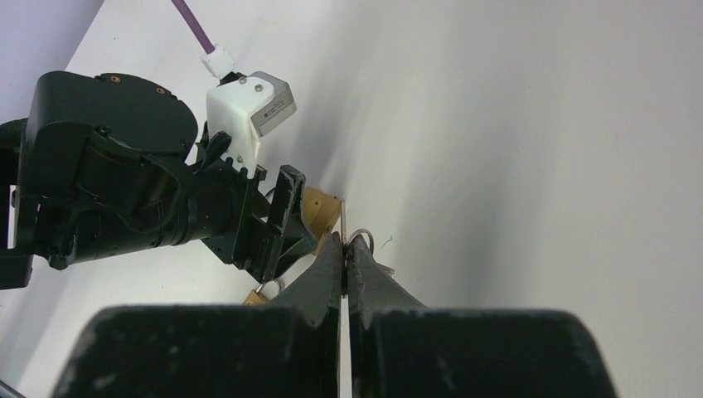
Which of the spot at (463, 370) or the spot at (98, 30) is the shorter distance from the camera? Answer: The spot at (463, 370).
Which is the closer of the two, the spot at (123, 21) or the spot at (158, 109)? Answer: The spot at (158, 109).
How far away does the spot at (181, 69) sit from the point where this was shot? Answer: 596 mm.
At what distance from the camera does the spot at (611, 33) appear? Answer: 380 mm.
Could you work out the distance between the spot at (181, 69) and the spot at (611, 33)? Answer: 602 mm.
